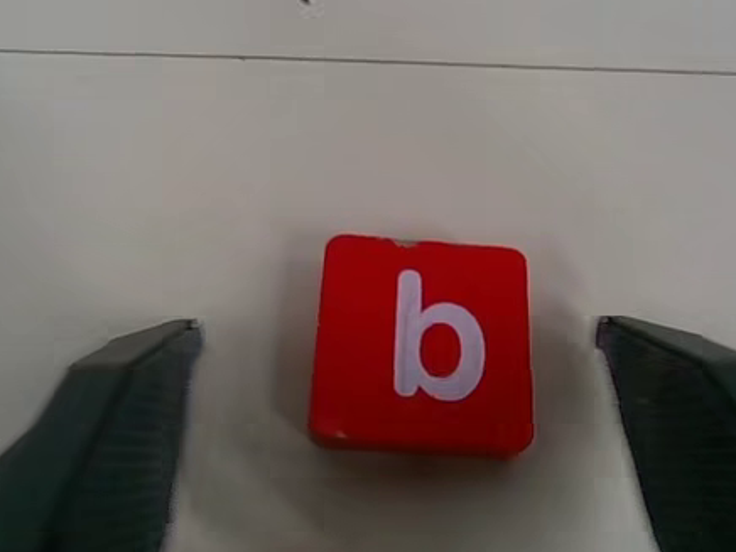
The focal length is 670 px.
Are the camera and point column 328, row 292 more than 30cm apart? Return a boolean.
False
the depth at point column 630, row 404? (in centimetres) Tell me briefly.
Point column 630, row 404 appears at a camera distance of 9.1cm.
Please identify which of point column 97, row 476 and point column 119, row 286 is nearest the camera. Answer in a sentence.
Of point column 97, row 476 and point column 119, row 286, the shallower in depth is point column 97, row 476.
If you measured straight from point column 97, row 476 to point column 328, row 292 with a ruler, what would you get? (in centimetres) Answer in a sentence.
Measured in 3D, the distance from point column 97, row 476 to point column 328, row 292 is 4.8cm.
Next: point column 97, row 419 or point column 373, row 294, which is closer to the camera? Answer in a sentence.
Of point column 373, row 294 and point column 97, row 419, the one nearer the lens is point column 97, row 419.
Find the distance between point column 389, row 446 and point column 373, row 294. (in centimetres) Answer in a sentence.
The straight-line distance between point column 389, row 446 and point column 373, row 294 is 2.3cm.
Guess how far point column 389, row 446 is from the lens. (in centimetres) Answer in a sentence.
From where the picture was taken, point column 389, row 446 is about 9.6cm away.
what's the real distance point column 119, row 286 to point column 97, row 419
(in centimetres) Answer in a sentence.
Point column 97, row 419 lies at a distance from point column 119, row 286 of about 5.0cm.
